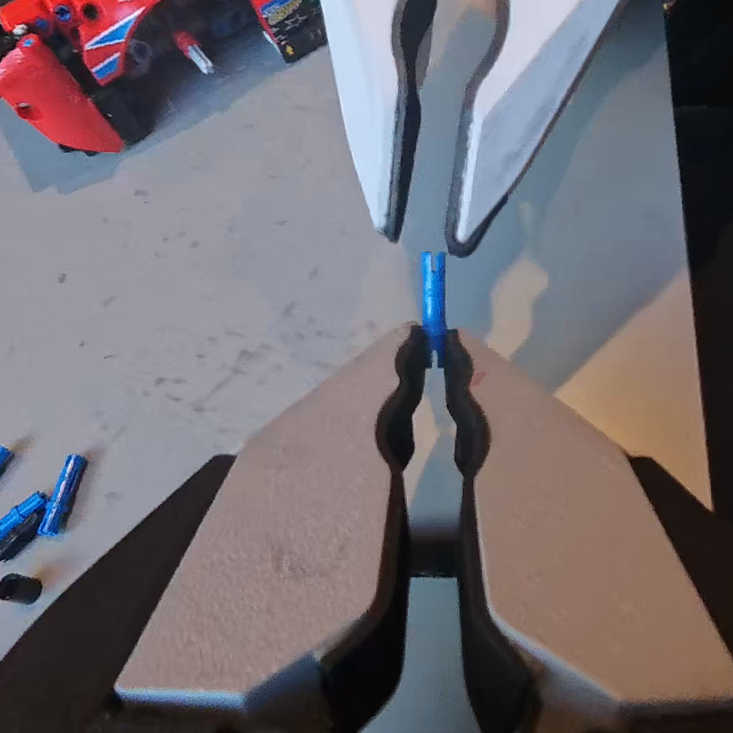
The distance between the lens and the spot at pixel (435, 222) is 21 cm.
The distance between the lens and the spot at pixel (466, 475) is 11 cm.
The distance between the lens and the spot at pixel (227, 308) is 22 cm.
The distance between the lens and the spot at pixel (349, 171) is 23 cm.
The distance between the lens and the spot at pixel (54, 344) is 23 cm.
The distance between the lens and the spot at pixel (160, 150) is 27 cm.
